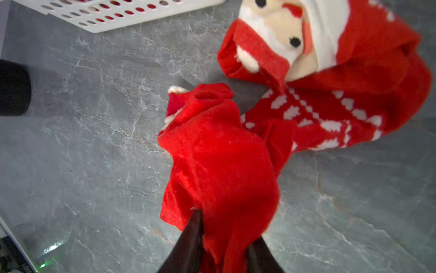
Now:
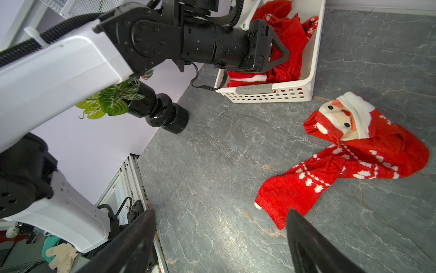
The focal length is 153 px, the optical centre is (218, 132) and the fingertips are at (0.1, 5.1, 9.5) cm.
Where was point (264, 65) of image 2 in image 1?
out of view
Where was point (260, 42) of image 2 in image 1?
out of view
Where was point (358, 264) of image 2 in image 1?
out of view
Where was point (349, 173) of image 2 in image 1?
[302, 148]
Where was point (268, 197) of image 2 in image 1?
[177, 208]
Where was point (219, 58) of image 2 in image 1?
out of view
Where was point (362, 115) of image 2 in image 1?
[327, 8]
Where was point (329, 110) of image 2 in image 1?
[258, 10]
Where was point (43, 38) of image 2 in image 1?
out of view
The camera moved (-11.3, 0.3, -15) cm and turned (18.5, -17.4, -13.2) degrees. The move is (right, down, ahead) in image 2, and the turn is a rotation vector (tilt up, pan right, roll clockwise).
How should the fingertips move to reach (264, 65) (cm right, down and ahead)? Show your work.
Same point in image 1: out of view, so can't triangulate
Depth by eye ≈ 23.0 cm
Right of the camera ≈ 6.9 cm
Down from the camera ≈ -9.4 cm
From the fingertips = (right, down, depth) − fingertips = (6.9, -9.4, 23.0) − (0.1, 5.1, 9.5) = (6.8, -14.5, 13.5) cm
Between the fingers? no
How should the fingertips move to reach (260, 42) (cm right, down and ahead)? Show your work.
Same point in image 1: out of view, so can't triangulate
Depth by eye ≈ 21.7 cm
Right of the camera ≈ 5.9 cm
Down from the camera ≈ -11.9 cm
From the fingertips = (right, down, depth) − fingertips = (5.9, -11.9, 21.7) − (0.1, 5.1, 9.5) = (5.8, -17.0, 12.2) cm
Between the fingers? no
